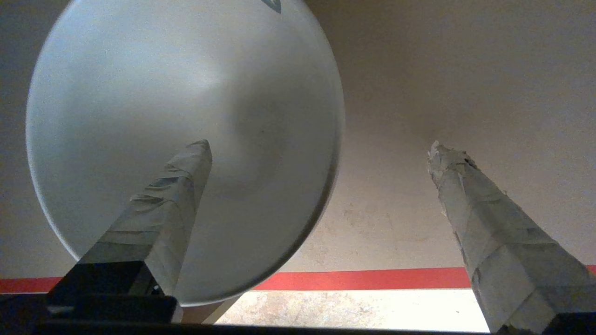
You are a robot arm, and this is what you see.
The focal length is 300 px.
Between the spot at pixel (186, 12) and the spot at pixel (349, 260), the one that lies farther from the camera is the spot at pixel (349, 260).
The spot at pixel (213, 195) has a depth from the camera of 5.3 in.
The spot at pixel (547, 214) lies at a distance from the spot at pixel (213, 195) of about 5.7 in.
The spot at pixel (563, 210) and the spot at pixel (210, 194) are 6.0 in apart.
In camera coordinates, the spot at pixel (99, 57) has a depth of 4.7 in.
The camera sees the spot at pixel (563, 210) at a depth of 4.8 in.
